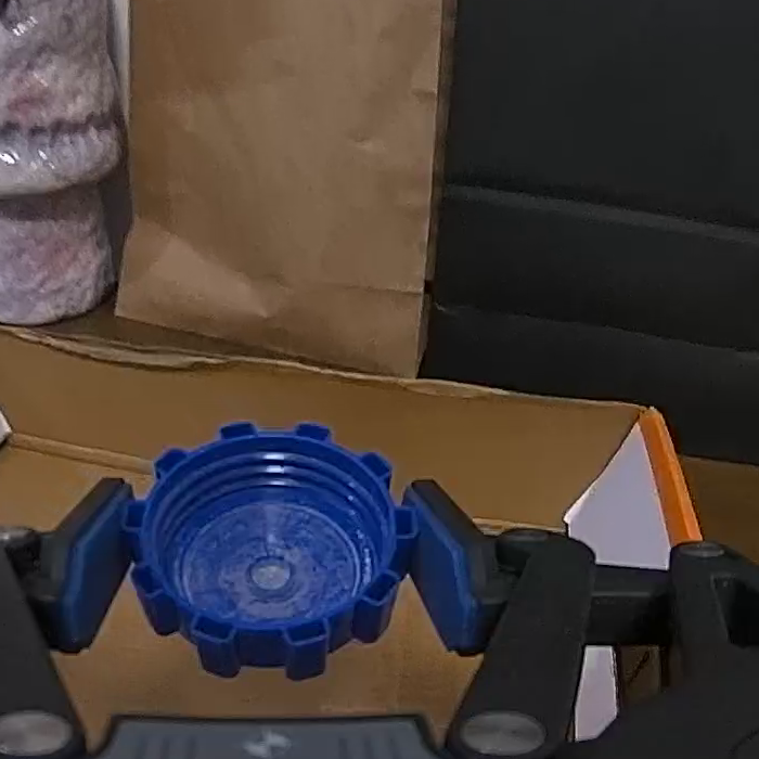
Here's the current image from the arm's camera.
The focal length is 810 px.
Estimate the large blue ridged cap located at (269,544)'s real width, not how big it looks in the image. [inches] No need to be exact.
2
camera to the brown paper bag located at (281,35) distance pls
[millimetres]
448
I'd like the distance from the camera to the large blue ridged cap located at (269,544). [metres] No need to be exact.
0.14
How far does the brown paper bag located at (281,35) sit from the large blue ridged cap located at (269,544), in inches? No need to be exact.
14
